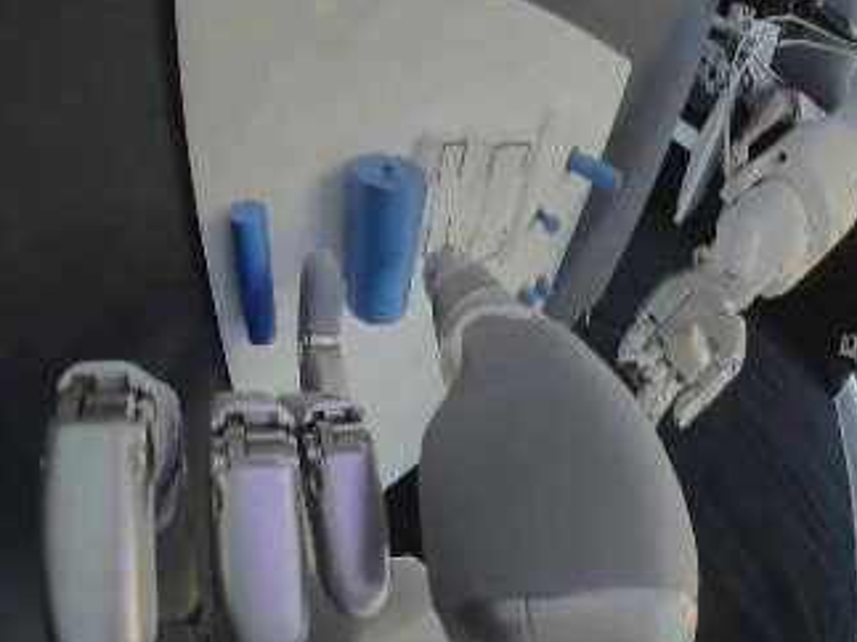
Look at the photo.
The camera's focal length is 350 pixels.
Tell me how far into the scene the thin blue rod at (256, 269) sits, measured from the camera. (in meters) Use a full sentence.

The camera sees the thin blue rod at (256, 269) at a depth of 0.123 m.

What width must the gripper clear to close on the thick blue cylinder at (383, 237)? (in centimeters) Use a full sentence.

Width-wise, the thick blue cylinder at (383, 237) comes in at 3.4 cm.

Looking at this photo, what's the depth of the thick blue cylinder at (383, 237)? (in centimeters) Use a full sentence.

The thick blue cylinder at (383, 237) sits 14.1 cm from the camera.

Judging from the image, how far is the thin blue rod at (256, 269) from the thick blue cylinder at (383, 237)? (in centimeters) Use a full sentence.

The real-world distance between the thin blue rod at (256, 269) and the thick blue cylinder at (383, 237) is approximately 5.2 cm.

